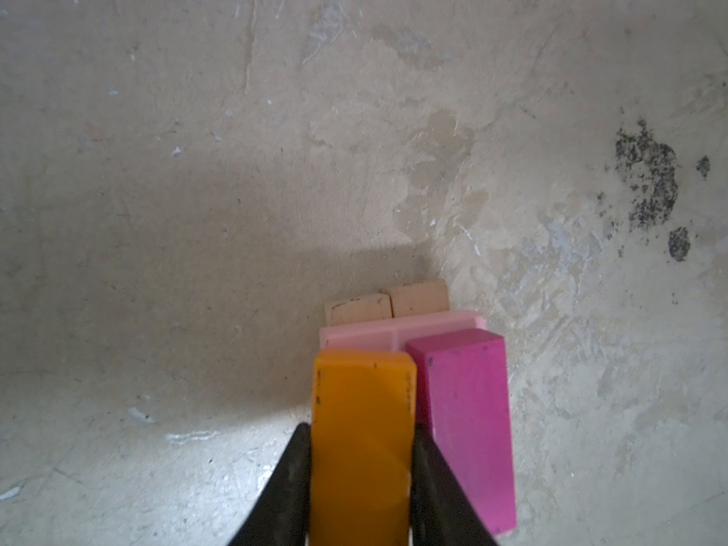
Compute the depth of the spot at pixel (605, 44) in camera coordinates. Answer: It's about 166 mm away.
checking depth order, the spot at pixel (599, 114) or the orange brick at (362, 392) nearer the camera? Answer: It's the orange brick at (362, 392).
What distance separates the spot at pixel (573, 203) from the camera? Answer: I'd say 162 mm.
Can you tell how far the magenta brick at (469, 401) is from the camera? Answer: Roughly 97 mm.
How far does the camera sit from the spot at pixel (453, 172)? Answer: I'd say 144 mm.
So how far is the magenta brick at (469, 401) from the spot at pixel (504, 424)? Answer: ~15 mm
